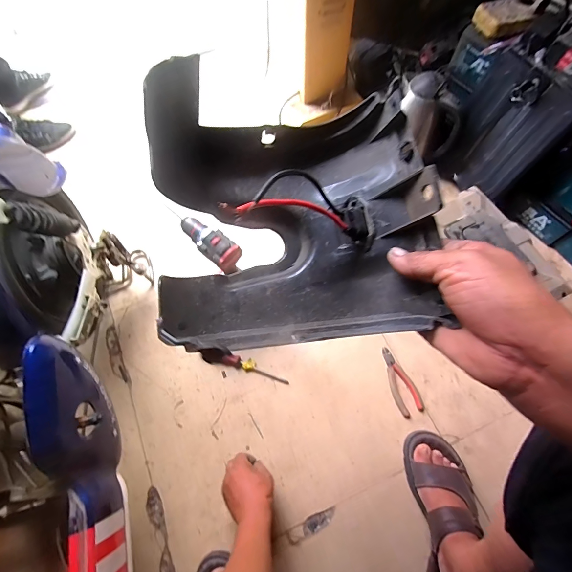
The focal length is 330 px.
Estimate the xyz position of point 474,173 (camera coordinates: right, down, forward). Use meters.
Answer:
(0.504, -0.301, 0.874)

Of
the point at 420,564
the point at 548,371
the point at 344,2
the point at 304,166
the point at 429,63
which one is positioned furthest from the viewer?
the point at 429,63

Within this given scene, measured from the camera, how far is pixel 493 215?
77.3cm

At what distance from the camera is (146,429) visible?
72.4cm

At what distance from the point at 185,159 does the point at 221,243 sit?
0.340 metres

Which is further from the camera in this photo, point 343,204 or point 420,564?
point 420,564

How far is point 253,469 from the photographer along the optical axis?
59.6 centimetres

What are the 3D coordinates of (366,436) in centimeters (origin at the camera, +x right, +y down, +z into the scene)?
(17.5, 32.7, 71.1)

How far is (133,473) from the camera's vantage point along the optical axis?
2.267 feet

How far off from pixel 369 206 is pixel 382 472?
61.7 cm

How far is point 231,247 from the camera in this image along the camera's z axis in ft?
2.057

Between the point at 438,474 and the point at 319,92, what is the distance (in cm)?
104.0

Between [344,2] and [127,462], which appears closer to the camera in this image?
[127,462]

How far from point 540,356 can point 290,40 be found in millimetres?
1088

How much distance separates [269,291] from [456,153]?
0.860 meters

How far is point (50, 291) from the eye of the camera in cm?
59.1

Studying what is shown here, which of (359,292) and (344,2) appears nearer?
(359,292)

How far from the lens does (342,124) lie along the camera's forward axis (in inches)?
12.40

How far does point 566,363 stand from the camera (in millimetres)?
183

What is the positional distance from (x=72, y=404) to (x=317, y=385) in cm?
47.9

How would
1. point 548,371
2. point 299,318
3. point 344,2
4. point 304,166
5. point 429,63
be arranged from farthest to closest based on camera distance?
1. point 429,63
2. point 344,2
3. point 304,166
4. point 299,318
5. point 548,371

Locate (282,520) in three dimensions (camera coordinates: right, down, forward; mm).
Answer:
(-7, 470, 656)

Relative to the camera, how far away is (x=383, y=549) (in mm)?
664
